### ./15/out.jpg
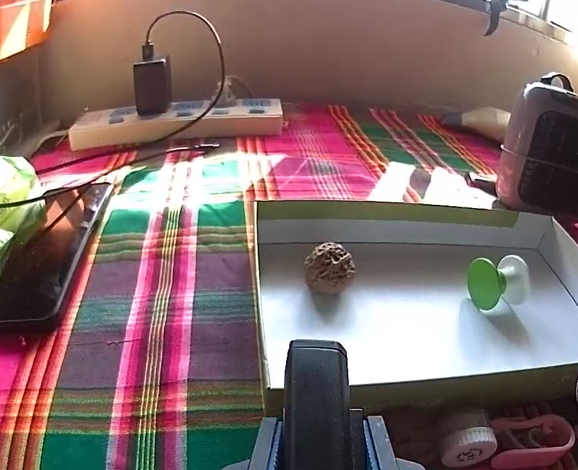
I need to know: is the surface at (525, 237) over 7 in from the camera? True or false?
True.
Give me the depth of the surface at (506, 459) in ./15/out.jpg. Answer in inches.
5.7 in.
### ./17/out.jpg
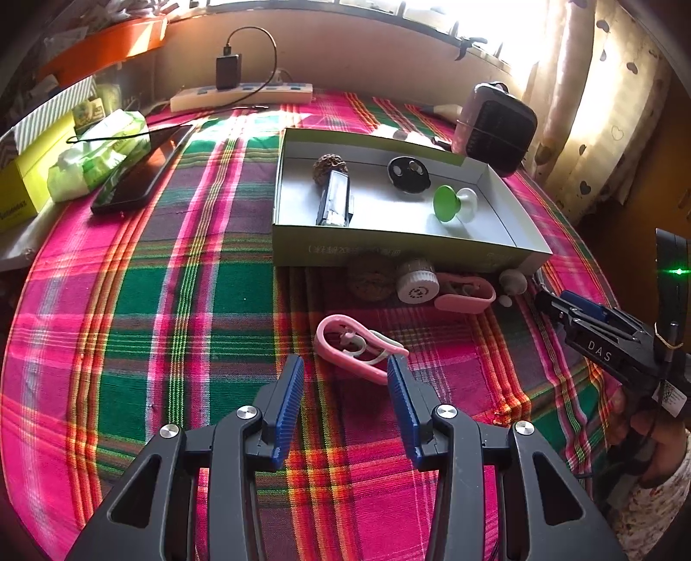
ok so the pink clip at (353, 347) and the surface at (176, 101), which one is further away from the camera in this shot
The surface at (176, 101).
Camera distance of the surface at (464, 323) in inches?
6.7 in.
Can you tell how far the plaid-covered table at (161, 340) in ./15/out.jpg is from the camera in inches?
8.2 in.
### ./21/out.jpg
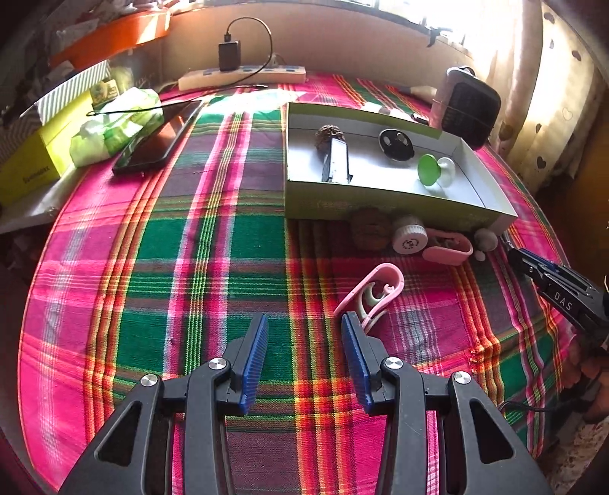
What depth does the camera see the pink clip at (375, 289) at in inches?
5.5 in.
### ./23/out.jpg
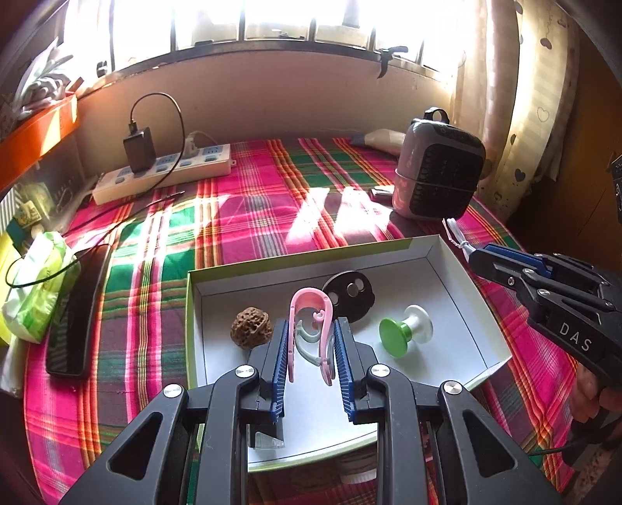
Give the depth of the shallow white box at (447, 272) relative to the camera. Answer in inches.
8.5 in.
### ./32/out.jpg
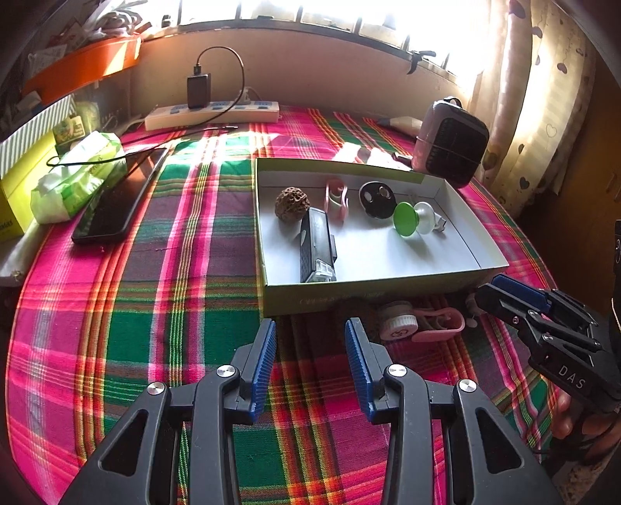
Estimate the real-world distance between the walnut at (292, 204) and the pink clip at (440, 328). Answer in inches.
5.9 in.
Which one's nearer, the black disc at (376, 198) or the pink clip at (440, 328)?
The pink clip.
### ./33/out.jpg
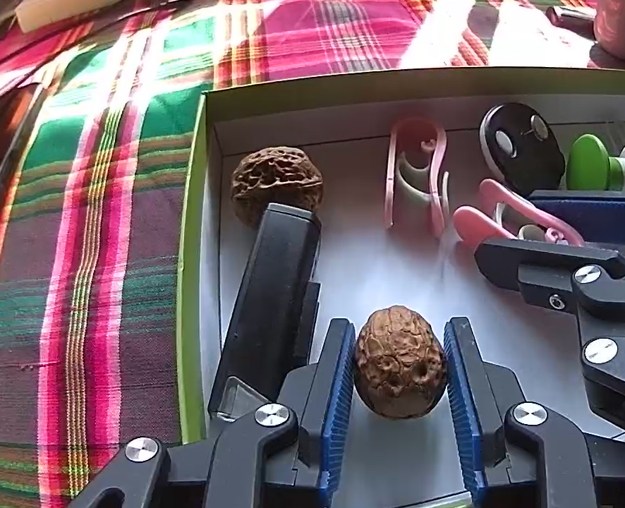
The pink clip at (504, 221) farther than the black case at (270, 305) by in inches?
1.2 in.
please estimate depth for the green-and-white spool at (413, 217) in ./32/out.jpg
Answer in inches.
8.1 in.
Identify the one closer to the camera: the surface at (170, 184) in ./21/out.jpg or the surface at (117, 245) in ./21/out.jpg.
The surface at (117, 245) in ./21/out.jpg.
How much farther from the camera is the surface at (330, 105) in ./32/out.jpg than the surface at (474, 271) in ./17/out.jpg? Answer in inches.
11.9 in.
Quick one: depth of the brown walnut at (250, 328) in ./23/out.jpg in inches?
6.1 in.
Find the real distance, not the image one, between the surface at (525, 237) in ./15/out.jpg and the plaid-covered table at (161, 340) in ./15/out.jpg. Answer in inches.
11.2 in.
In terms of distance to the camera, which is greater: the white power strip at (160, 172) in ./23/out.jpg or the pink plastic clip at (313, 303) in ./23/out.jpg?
The white power strip.
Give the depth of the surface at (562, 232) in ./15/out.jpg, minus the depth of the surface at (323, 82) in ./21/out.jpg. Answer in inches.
-4.4 in.
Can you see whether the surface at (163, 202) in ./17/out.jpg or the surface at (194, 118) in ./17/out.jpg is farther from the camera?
The surface at (194, 118) in ./17/out.jpg.
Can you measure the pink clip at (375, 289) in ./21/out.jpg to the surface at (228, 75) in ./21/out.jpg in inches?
17.7 in.
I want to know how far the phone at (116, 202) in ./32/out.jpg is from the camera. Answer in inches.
7.2 in.
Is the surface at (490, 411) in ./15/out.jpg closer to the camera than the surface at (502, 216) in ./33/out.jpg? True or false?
False.
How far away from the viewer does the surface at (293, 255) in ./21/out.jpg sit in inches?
6.1 in.
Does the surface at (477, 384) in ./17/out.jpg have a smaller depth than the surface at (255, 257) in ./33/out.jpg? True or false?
False.
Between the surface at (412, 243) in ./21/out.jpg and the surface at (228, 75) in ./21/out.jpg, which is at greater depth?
The surface at (228, 75) in ./21/out.jpg.
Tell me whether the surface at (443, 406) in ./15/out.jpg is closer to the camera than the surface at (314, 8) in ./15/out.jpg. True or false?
True.
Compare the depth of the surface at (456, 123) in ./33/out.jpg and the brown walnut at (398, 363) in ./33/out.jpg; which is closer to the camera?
The brown walnut at (398, 363) in ./33/out.jpg.
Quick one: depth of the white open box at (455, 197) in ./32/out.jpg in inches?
10.0 in.
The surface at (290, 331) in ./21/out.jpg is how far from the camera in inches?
5.1 in.
